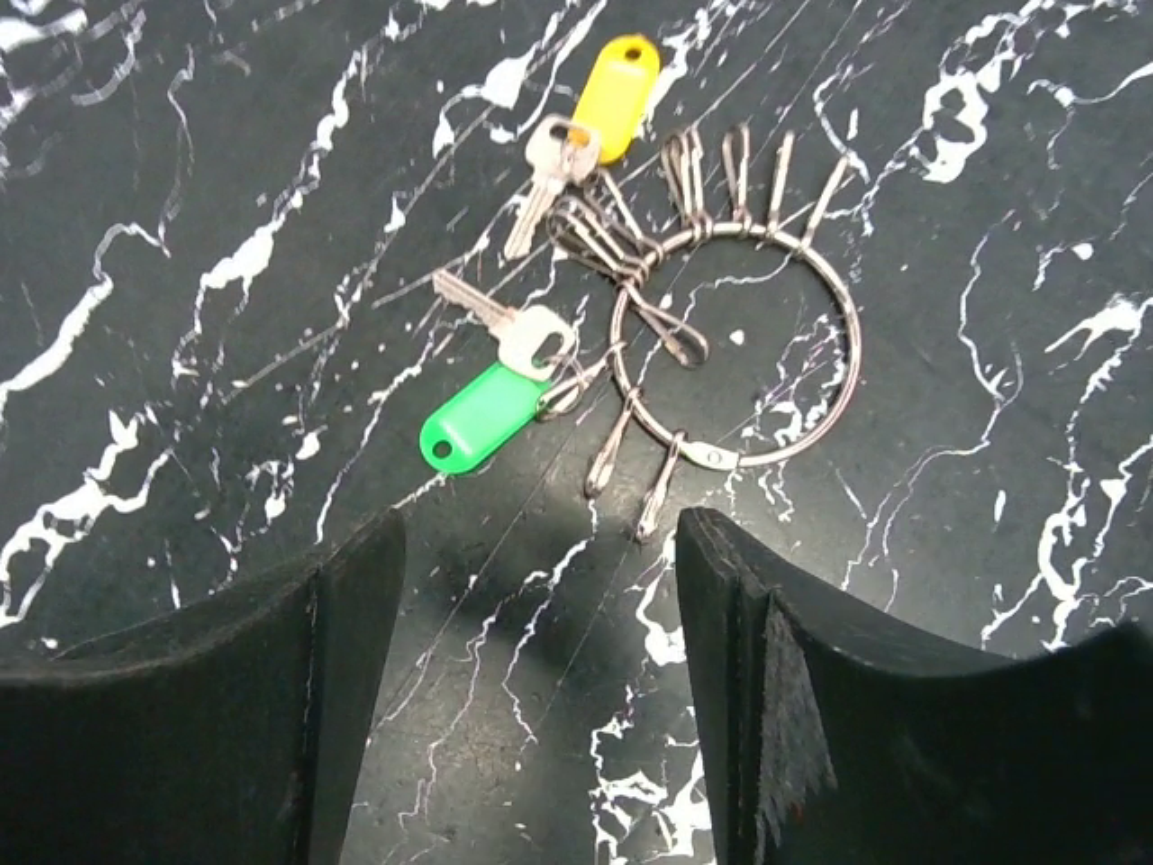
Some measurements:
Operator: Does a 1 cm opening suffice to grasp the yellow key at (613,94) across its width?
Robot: No
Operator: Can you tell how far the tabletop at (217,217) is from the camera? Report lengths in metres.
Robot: Its depth is about 0.241 m.
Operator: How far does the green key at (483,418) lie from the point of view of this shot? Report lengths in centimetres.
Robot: Approximately 22.8 cm.
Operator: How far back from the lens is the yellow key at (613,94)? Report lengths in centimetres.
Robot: Looks like 24.5 cm.
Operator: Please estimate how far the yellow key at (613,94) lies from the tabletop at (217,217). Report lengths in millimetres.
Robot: I'd say 143 mm.
